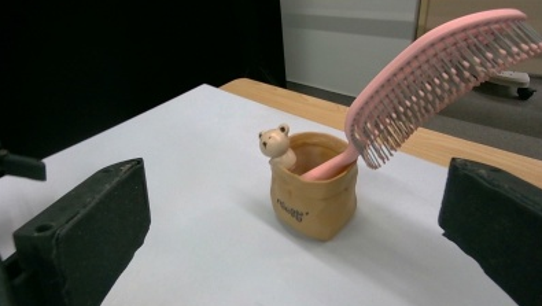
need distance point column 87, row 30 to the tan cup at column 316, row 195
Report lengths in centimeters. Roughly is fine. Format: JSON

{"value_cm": 120}

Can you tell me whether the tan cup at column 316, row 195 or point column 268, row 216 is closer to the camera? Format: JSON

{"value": "tan cup at column 316, row 195"}

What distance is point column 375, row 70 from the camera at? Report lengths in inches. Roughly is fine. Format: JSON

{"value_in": 55}

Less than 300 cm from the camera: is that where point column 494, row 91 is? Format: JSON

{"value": true}

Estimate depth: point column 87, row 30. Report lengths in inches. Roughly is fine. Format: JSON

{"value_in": 42}

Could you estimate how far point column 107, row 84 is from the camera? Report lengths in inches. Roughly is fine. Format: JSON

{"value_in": 47}

